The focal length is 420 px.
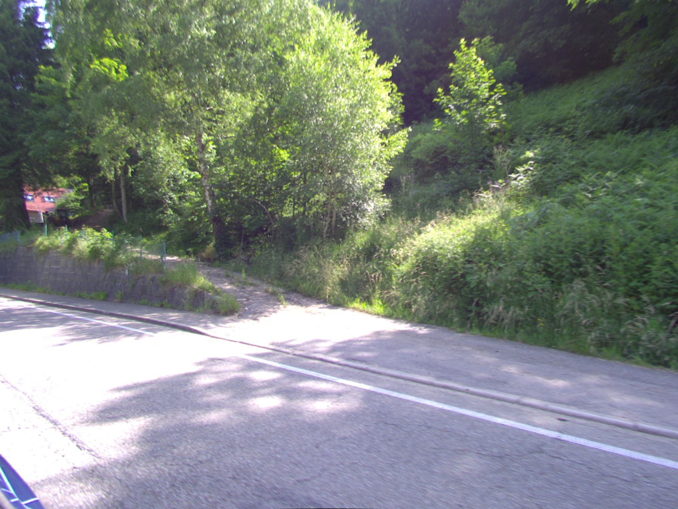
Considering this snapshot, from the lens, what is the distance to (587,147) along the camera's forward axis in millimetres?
15895

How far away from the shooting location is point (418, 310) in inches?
371

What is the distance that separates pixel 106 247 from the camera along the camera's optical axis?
633 inches

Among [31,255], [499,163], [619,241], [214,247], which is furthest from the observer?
[31,255]

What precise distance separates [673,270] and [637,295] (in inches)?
23.4

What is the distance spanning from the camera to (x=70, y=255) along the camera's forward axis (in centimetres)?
1877

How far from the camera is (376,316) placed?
32.7 ft

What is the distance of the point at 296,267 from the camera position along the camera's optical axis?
46.2 ft

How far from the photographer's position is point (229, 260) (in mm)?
18105

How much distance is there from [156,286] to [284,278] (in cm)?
405

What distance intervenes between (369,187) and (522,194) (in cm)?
537

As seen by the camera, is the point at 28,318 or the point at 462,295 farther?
the point at 28,318

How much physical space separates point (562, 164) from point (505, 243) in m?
7.57

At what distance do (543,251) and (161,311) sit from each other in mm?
9492

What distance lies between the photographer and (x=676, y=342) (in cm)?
592

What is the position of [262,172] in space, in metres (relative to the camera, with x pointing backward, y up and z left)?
(-18.56, 3.50, 3.40)

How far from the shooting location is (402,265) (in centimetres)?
1191

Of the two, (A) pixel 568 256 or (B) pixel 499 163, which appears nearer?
(A) pixel 568 256

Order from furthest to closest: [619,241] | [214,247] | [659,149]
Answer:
1. [214,247]
2. [659,149]
3. [619,241]

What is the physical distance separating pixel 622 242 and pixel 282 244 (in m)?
11.9

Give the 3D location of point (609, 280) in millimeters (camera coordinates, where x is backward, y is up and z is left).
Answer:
(-7060, -414, -4459)

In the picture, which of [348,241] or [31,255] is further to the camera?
[31,255]

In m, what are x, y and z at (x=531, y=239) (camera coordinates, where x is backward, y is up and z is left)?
(-8.74, 0.31, -3.93)
